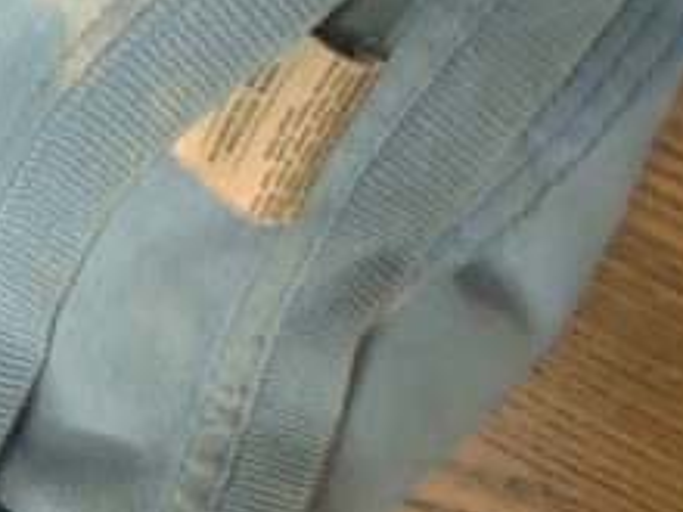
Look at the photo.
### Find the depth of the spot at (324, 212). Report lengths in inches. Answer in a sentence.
From where the picture was taken, the spot at (324, 212) is about 5.7 in away.

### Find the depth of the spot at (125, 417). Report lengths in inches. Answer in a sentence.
From where the picture was taken, the spot at (125, 417) is about 6.3 in away.

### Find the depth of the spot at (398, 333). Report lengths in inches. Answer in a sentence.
From where the picture was taken, the spot at (398, 333) is about 6.1 in away.

